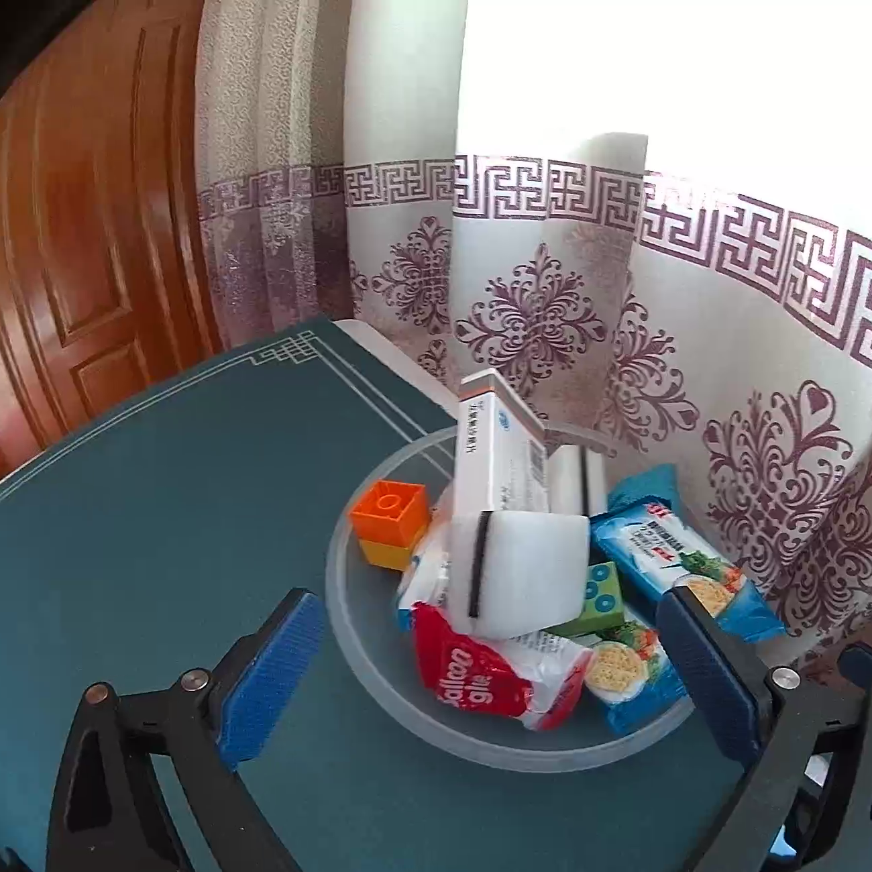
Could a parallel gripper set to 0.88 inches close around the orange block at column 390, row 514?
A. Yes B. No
B
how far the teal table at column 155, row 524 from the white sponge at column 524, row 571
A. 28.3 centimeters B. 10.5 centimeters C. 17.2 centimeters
A
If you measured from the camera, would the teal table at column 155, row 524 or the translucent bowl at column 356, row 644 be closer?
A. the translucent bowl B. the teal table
A
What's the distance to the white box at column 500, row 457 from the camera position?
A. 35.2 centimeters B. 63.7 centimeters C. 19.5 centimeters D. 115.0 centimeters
C
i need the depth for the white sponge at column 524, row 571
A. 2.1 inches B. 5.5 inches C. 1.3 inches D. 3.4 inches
B
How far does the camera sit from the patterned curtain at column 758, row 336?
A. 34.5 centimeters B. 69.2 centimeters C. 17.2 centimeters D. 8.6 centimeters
C
